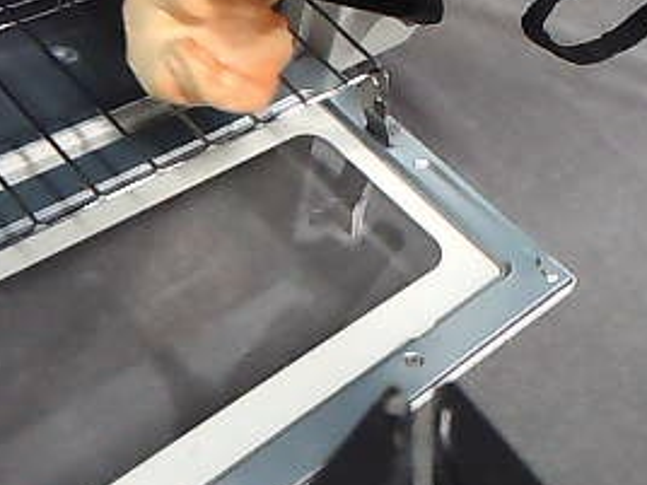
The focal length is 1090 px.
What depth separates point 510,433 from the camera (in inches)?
17.70

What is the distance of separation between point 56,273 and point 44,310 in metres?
0.018

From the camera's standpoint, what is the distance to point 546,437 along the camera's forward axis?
451 millimetres

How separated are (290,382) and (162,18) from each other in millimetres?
136

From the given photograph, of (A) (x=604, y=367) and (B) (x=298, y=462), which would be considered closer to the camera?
(B) (x=298, y=462)

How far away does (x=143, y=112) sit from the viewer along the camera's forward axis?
473mm

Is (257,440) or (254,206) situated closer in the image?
(257,440)

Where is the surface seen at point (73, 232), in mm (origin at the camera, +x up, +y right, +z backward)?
(4, -101, -459)

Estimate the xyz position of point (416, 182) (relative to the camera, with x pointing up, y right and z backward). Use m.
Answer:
(0.026, 0.040, -0.470)

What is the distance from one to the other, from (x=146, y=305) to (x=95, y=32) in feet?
0.436

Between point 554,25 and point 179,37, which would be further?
point 554,25

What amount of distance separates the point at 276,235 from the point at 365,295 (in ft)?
0.160

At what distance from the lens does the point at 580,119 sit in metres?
0.582

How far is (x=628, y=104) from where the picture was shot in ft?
1.962

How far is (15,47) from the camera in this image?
487mm

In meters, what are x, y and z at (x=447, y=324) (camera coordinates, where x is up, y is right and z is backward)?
(-0.032, 0.048, -0.423)

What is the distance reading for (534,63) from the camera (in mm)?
604

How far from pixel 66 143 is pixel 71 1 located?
0.092 meters

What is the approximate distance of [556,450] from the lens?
17.66 inches

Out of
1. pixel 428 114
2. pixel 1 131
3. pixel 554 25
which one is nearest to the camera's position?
pixel 1 131

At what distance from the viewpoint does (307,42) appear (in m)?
0.505

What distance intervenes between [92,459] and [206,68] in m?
0.148

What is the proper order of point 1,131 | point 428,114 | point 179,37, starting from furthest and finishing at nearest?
1. point 428,114
2. point 1,131
3. point 179,37
